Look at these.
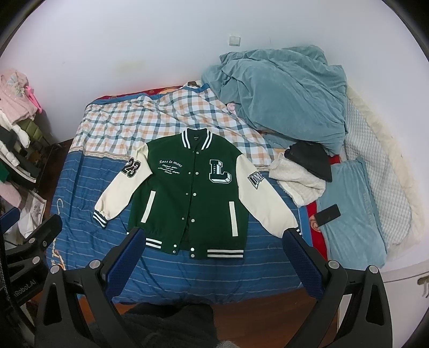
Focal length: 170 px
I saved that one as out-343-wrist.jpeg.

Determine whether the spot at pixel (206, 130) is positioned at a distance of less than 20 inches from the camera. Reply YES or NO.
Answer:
NO.
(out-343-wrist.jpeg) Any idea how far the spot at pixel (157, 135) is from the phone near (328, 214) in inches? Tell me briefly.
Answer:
The distance is about 39.8 inches.
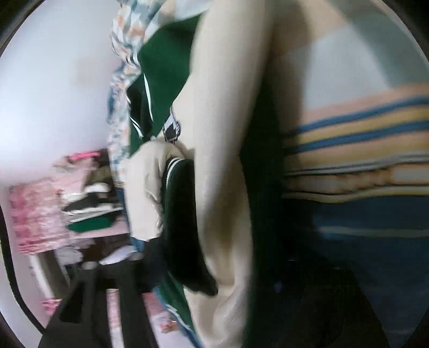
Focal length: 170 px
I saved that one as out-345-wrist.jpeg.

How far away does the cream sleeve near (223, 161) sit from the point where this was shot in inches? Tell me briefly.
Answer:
Looks like 3.2 inches.
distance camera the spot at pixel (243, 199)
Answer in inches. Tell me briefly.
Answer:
The spot at pixel (243, 199) sits about 3.4 inches away.
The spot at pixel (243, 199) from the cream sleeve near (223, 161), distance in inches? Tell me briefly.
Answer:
Roughly 0.9 inches.
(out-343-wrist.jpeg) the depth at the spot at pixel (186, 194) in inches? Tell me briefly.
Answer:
The camera is 28.1 inches from the spot at pixel (186, 194).
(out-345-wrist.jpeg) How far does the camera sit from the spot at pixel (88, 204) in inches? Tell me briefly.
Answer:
It's roughly 63.6 inches from the lens.
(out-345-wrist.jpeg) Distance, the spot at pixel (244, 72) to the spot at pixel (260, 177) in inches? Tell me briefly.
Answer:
They're about 2.3 inches apart.
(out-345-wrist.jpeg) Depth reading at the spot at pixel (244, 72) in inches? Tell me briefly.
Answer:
About 2.7 inches from the camera.
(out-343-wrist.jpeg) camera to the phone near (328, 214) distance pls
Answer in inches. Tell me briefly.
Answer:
25.9 inches from the camera.
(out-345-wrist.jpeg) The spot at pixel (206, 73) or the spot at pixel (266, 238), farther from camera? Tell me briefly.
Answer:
It's the spot at pixel (266, 238).
